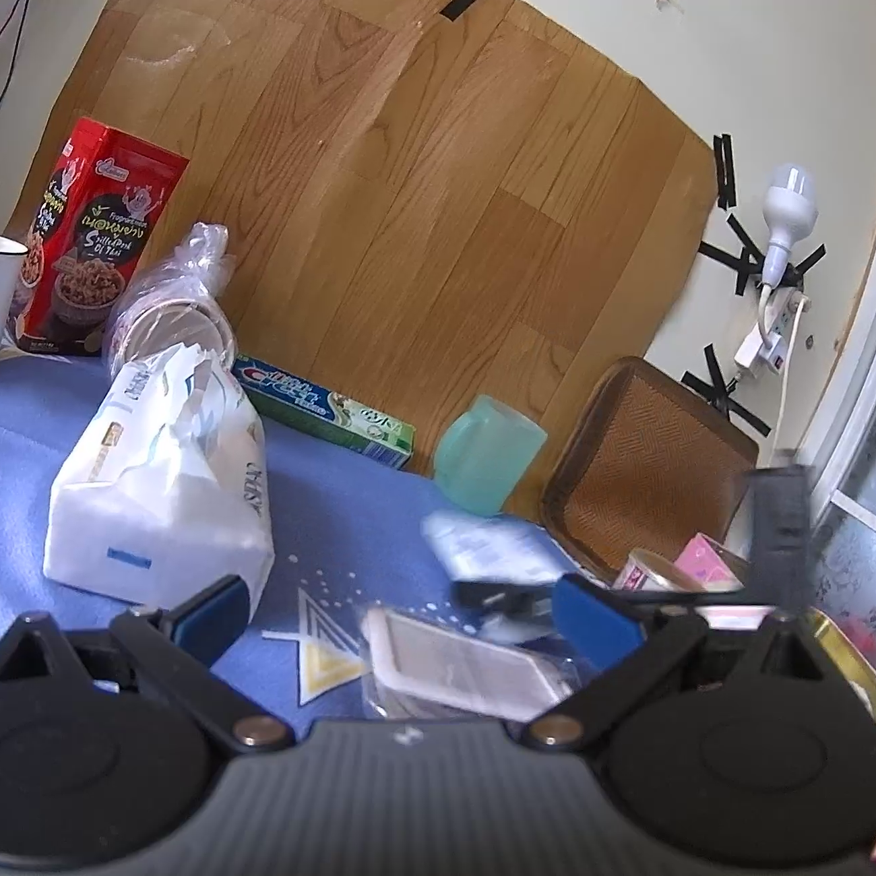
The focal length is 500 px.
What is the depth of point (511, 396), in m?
0.572
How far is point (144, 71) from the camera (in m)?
0.348
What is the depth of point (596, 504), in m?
0.597
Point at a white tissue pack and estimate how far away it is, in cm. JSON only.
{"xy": [161, 490], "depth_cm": 15.6}
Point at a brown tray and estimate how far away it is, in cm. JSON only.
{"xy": [651, 466], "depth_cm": 59.8}
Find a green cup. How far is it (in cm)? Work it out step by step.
Position in the image: (483, 454)
Edges: (446, 431), (519, 479)
Span in pixels = √((519 − 446)² + (479 − 431)²) = 87 px
Actual span ≈ 8.8 cm
Depth = focal length × actual span / span in pixels = 500 × 8.8 / 87 = 50.6 cm
